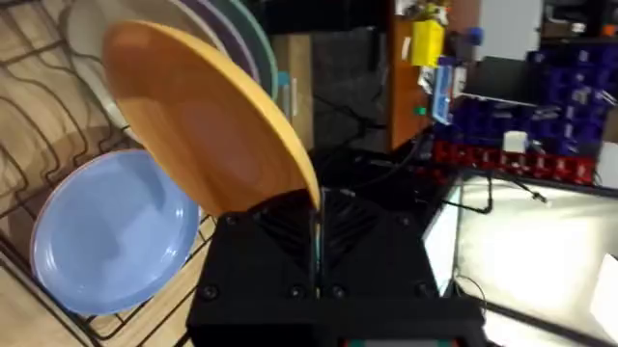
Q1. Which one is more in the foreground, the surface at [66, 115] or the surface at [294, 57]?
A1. the surface at [66, 115]

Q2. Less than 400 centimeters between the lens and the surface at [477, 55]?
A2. yes

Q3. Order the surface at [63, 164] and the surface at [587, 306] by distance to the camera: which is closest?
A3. the surface at [63, 164]

